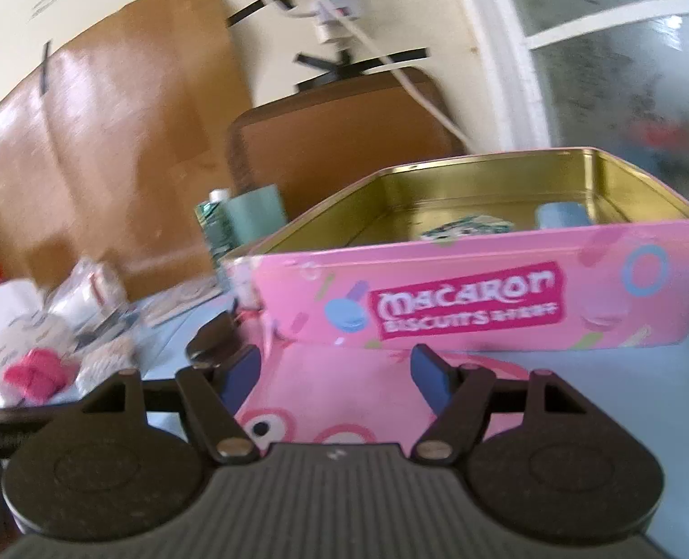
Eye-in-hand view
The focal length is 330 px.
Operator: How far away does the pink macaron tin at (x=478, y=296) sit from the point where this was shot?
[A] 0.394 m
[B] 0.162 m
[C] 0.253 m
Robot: B
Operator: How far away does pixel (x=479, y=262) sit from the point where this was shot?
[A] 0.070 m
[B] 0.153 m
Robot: B
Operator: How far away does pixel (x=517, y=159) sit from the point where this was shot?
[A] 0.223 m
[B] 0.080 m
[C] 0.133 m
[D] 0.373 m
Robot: D
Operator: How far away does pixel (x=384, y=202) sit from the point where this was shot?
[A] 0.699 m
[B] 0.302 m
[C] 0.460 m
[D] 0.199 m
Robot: C
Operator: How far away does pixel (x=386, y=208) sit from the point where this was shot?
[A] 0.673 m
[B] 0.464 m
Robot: B
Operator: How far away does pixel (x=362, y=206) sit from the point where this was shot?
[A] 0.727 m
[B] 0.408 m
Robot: B
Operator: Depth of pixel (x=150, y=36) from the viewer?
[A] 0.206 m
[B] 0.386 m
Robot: B
